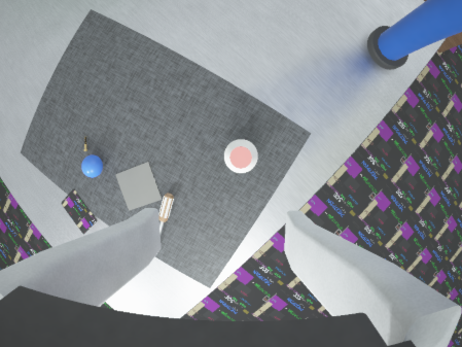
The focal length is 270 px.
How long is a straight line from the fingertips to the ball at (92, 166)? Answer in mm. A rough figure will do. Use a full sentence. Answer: The ball at (92, 166) lies roughly 407 mm from the fingertips.
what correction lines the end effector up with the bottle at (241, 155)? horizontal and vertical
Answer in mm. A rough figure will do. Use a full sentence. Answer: The lateral and vertical move bringing the gripper in line with the bottle at (241, 155) is 10 mm to the right and 22 mm up.
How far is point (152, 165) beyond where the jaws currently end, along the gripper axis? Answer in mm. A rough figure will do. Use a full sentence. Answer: Counting only the direction the gripper points, point (152, 165) is ahead of the jaw tips by 348 mm.
